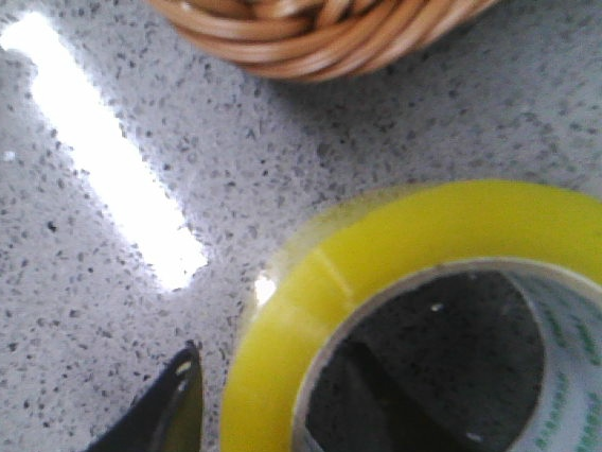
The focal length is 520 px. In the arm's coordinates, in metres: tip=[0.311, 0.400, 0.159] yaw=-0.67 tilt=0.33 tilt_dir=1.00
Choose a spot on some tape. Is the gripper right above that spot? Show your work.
Tape: at (376, 246)
Where the gripper would land: (269, 384)
Error right in the picture ≈ 0.022 m
Error up in the picture ≈ 0.032 m
Picture right, in the arm's axes = (cos(yaw), sin(yaw)) = (cos(-0.67), sin(-0.67)) = (0.784, -0.621)
Picture up, in the arm's axes = (-sin(yaw), cos(yaw)) = (0.621, 0.784)
Move = error right × picture right + error up × picture up = 0.022 × (0.784, -0.621) + 0.032 × (0.621, 0.784) = (0.037, 0.011) m
Target = tip + move = (0.311, 0.400) + (0.037, 0.011) = (0.348, 0.411) m
Length of the move = √(0.037² + 0.011²) = 0.039 m
Lined up (within 0.02 m)? 0.039 ≥ 0.02, so no
